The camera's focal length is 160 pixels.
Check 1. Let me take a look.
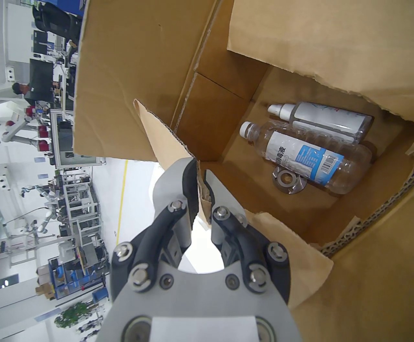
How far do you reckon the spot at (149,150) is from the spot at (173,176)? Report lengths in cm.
Straight line: 17.9 cm.
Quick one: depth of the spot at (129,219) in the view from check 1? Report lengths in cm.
270.5 cm or so.
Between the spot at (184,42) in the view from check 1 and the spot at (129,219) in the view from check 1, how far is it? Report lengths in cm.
About 298.3 cm, straight-line.
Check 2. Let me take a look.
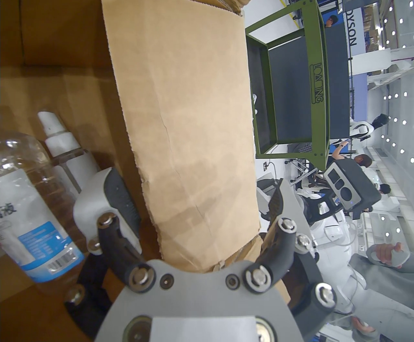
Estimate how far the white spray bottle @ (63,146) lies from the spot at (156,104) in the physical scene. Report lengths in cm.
Approximately 11.7 cm.
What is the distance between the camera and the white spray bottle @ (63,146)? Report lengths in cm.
15.2 cm, roughly.
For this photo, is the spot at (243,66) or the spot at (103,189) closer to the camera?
That's the spot at (103,189).
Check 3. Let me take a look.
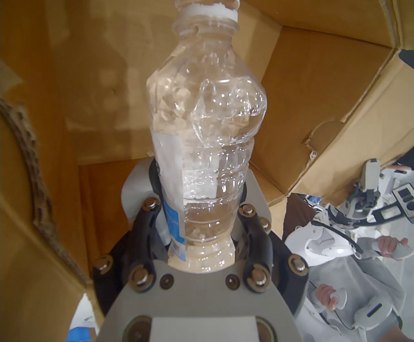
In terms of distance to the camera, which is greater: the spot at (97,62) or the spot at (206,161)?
The spot at (97,62) is more distant.
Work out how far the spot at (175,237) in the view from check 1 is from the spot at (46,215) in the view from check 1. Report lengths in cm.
That's roughly 535.9 cm.
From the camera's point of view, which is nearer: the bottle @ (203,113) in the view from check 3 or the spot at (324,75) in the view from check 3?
The bottle @ (203,113) in the view from check 3 is the nearer one.
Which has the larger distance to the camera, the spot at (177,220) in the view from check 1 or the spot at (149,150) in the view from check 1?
The farther one is the spot at (149,150) in the view from check 1.
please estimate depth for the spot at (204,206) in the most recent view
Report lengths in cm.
Somewhere near 9.0 cm.
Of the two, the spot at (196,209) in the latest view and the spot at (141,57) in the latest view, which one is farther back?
The spot at (141,57) in the latest view is further.
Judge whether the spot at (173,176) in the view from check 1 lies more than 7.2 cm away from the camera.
yes
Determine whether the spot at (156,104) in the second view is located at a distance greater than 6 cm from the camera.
yes
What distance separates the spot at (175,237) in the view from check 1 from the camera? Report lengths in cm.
It's 8.4 cm away.
